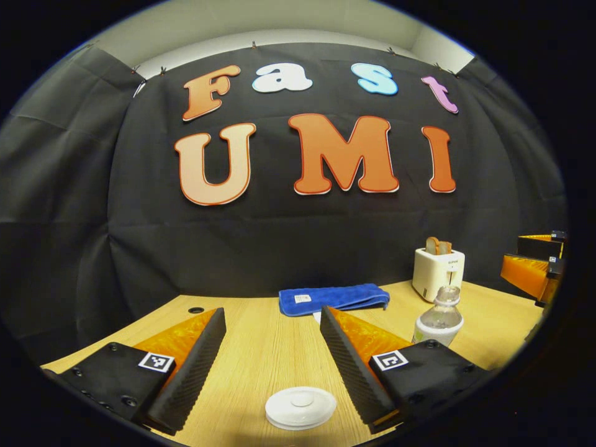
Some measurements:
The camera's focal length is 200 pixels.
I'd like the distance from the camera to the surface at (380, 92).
594 mm
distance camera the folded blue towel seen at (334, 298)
586 mm
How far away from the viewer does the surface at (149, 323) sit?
396 mm
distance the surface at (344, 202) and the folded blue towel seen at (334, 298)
354 mm
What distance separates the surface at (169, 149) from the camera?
622 mm
